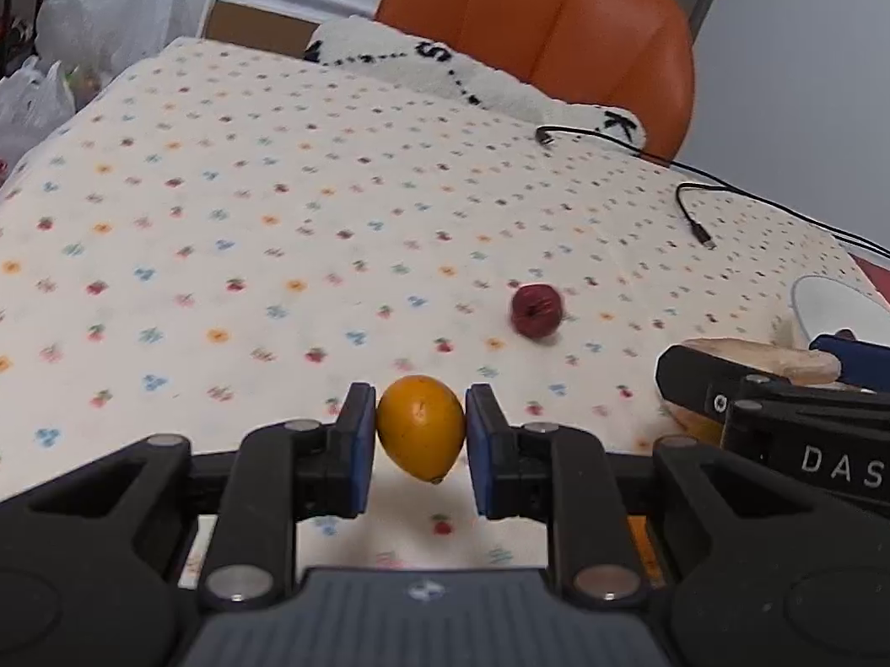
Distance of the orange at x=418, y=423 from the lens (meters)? The orange at x=418, y=423 has a depth from the camera of 0.142 m.
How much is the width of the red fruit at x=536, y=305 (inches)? To grasp the red fruit at x=536, y=305, the gripper must open about 0.9 in.
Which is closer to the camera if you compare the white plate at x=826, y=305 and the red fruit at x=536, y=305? Looking at the white plate at x=826, y=305 and the red fruit at x=536, y=305, what sits nearer the lens is the red fruit.
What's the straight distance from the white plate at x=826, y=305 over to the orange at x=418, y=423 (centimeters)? Measured point to point, the white plate at x=826, y=305 and the orange at x=418, y=423 are 36.0 cm apart.
